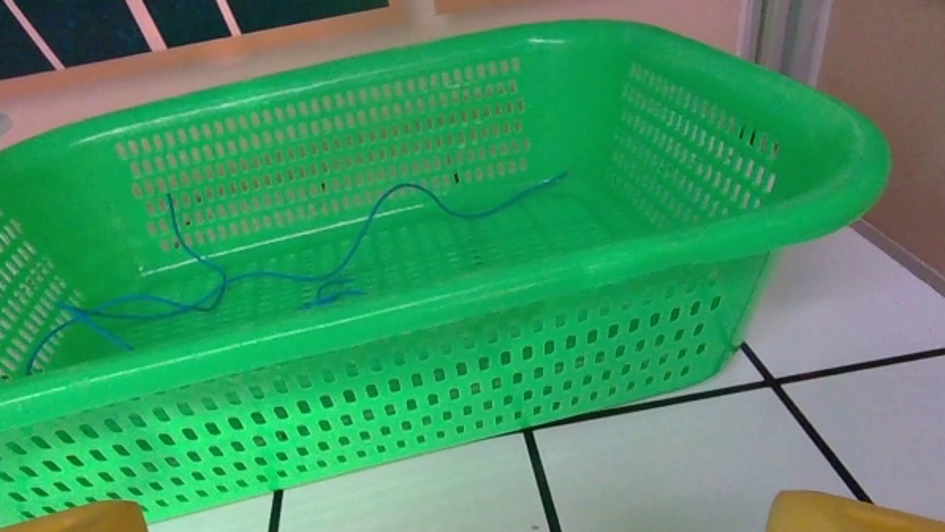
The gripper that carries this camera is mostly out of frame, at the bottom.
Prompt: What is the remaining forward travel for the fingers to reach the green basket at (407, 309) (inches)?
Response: approx. 2.9 inches

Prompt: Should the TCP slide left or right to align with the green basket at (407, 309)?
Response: left

